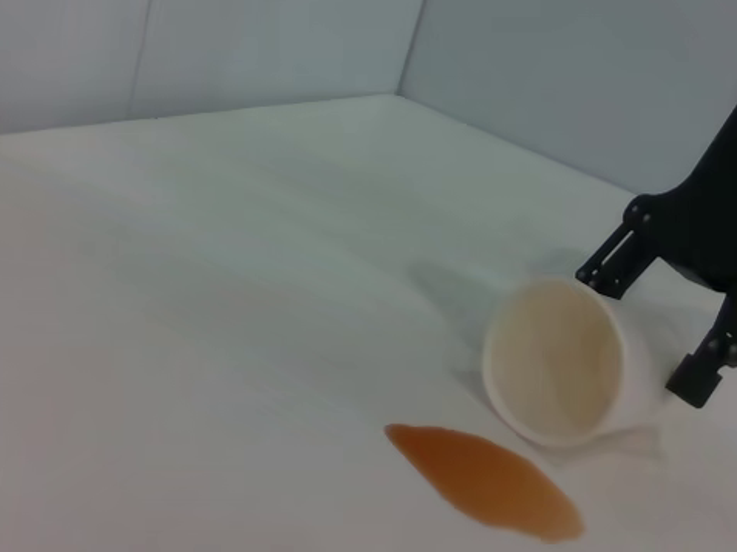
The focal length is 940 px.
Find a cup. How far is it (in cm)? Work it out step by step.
Pixel: (563, 364)
Opposite edges: (547, 279), (591, 442)
Size in pixels = √((591 − 547)² + (442 − 279)²) = 169 px
Real size ≈ 7.6 cm
Distance from the camera = focal length × real size / size in pixels = 940 × 7.6 / 169 = 42.3 cm
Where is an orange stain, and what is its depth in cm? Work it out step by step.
Pixel: (485, 480)
Opposite edges: (385, 431), (583, 530)
Size in pixels = √((583 − 385)² + (530 − 431)²) = 221 px
Real size ≈ 8.4 cm
Distance from the camera = focal length × real size / size in pixels = 940 × 8.4 / 221 = 35.7 cm
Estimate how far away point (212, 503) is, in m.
0.311
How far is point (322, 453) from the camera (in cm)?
35.5
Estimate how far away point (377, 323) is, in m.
0.470
